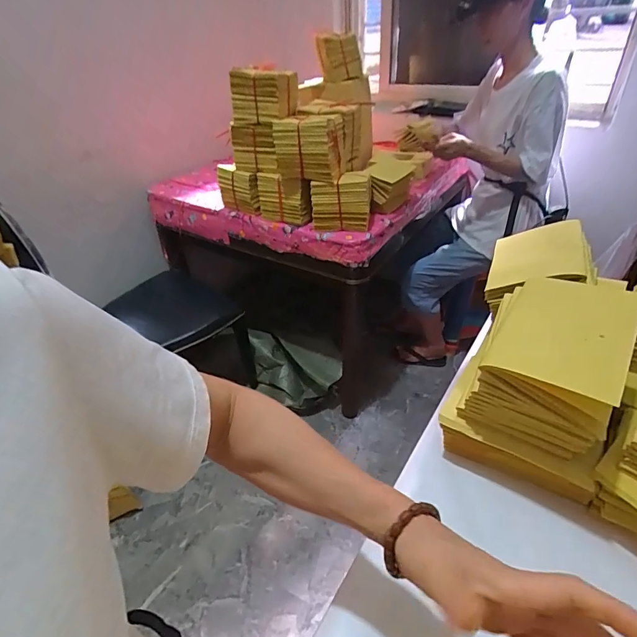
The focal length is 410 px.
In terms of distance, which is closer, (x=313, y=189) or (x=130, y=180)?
(x=313, y=189)

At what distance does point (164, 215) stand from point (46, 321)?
1.593 m

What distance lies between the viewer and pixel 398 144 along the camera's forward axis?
1.933m

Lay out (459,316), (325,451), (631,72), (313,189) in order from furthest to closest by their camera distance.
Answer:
(459,316) > (631,72) > (313,189) > (325,451)

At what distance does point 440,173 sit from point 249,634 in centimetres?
178.8

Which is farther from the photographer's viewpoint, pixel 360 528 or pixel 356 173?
pixel 356 173

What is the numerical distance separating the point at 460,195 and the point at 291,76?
43.06 inches

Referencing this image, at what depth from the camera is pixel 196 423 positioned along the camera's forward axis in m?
0.282

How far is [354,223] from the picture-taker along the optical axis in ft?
4.067

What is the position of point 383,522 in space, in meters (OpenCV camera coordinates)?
(0.046, 0.144, 0.288)

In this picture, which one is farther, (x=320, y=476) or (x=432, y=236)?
(x=432, y=236)

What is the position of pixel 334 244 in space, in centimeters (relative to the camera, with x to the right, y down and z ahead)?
(4.8, -22.5, 123.5)

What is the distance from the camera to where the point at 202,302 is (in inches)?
73.41

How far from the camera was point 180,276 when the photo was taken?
1.867m

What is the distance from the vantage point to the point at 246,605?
117.3cm

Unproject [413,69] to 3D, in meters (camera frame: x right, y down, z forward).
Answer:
(0.538, -1.416, 2.311)

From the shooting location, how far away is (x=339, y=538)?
1302 millimetres

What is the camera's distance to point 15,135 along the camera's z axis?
1.781 m

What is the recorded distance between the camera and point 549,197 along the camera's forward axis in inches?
57.16

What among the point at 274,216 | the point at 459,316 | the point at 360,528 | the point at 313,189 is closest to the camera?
the point at 360,528

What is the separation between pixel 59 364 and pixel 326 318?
211.1 cm

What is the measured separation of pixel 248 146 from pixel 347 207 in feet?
1.251

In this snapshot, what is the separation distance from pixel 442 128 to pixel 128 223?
155.7 cm
